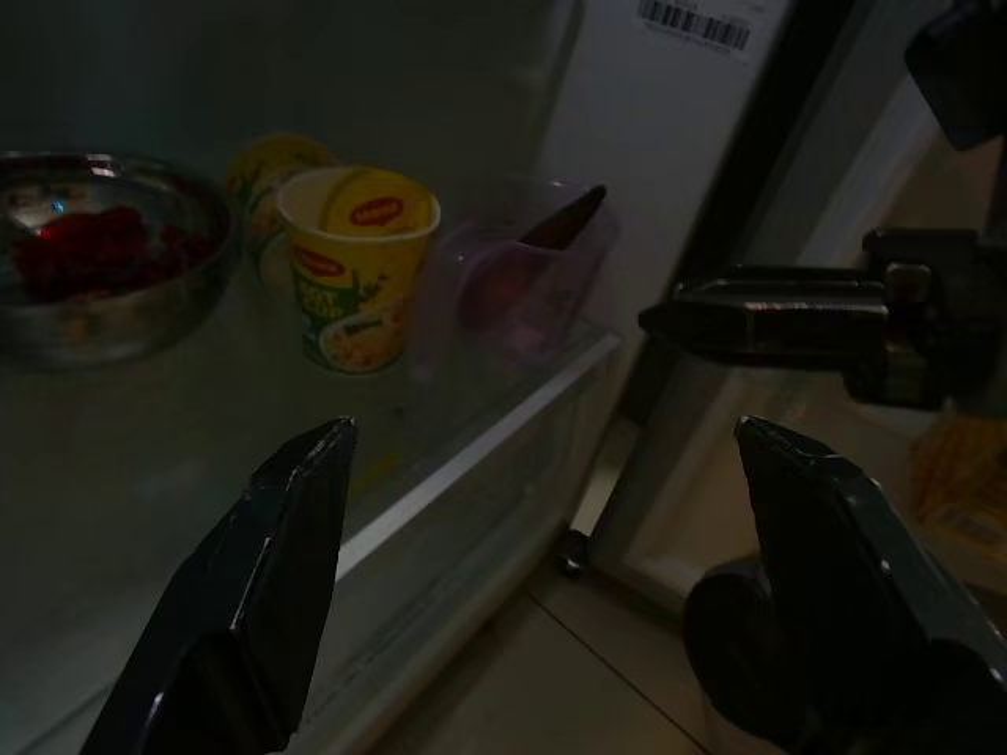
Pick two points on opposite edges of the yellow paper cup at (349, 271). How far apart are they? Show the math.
True size ≈ 7.4 cm
Edge pixels: (288, 254), (412, 289)
Size in pixels = √((412 - 288)² + (289 - 254)²) = 129 px
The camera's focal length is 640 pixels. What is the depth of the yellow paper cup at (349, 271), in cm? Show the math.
Depth = focal length × true size / size in pixels = 640 × 7.4 / 129 = 36.7 cm
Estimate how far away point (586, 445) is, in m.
0.62
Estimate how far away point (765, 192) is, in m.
0.42
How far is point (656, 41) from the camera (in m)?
0.42
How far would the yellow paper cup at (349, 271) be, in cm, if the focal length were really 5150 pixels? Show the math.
Depth = focal length × true size / size in pixels = 5150 × 7.4 / 129 = 295.4 cm
